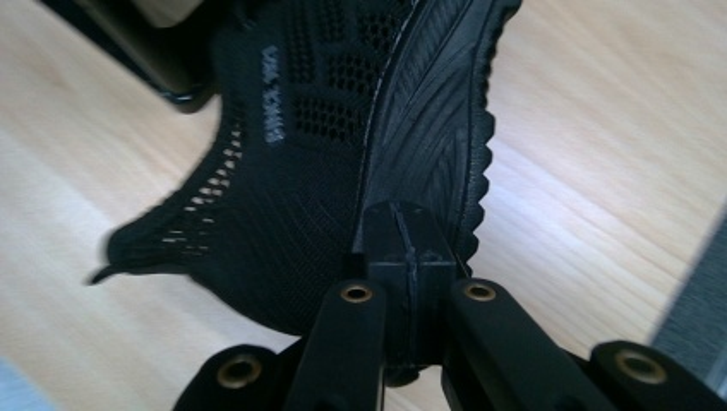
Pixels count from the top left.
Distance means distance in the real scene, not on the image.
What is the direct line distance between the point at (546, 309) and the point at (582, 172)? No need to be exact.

approx. 8cm

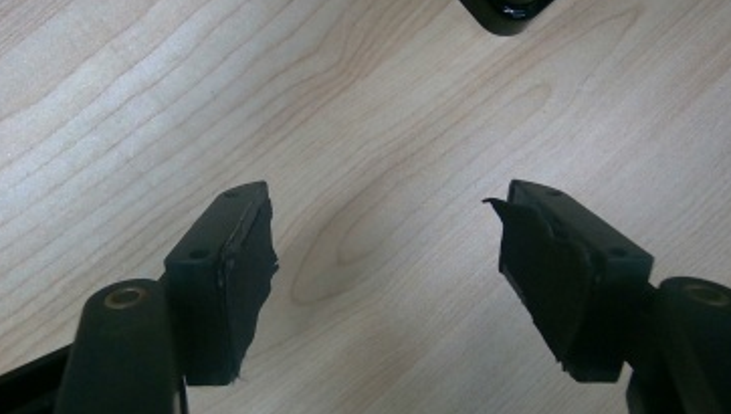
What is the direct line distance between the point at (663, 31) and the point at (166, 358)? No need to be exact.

approx. 21cm

